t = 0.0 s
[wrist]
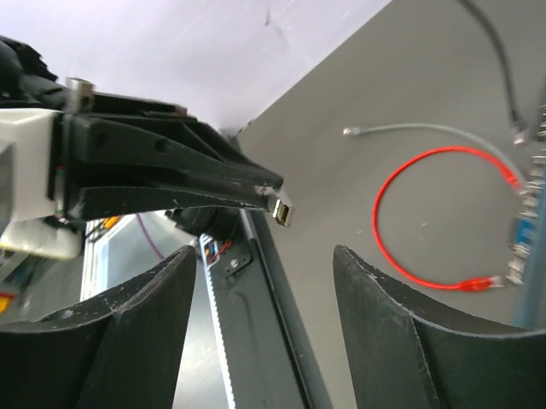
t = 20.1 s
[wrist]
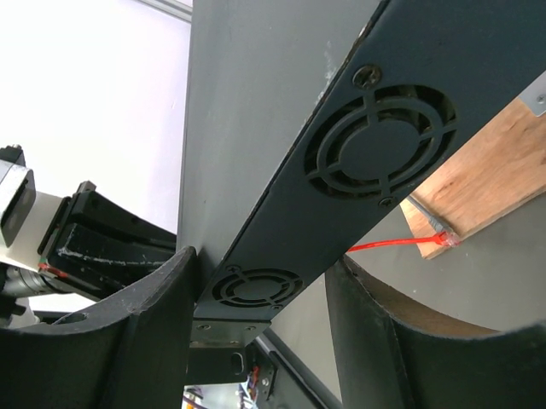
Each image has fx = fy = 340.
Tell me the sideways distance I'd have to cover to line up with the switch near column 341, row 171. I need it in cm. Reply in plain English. Lining my fingers up with the switch near column 341, row 171 takes a sideways move of 2.1 cm right.
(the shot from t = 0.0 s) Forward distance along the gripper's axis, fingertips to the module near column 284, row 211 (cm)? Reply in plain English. Only counting the approach direction, the module near column 284, row 211 is forward of the fingertip plane by 5.2 cm.
